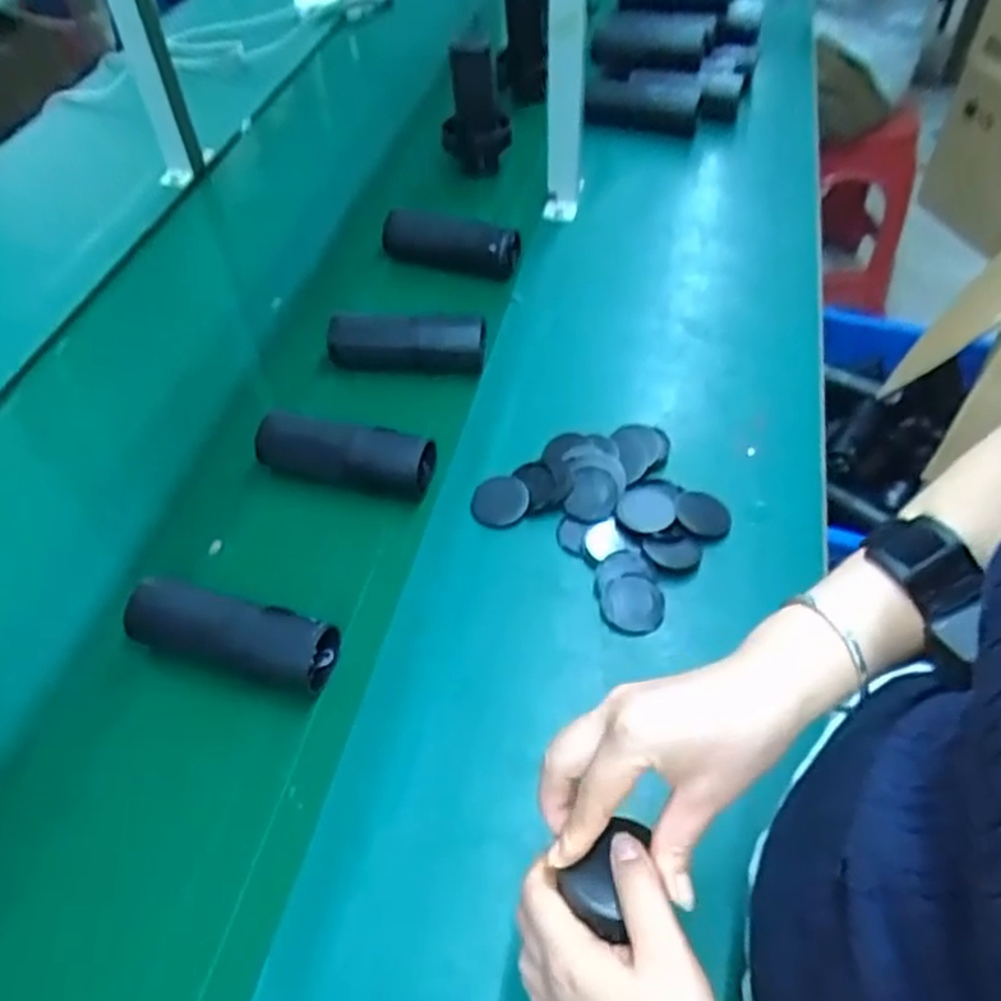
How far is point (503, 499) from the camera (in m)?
0.727
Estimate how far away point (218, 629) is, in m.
0.603
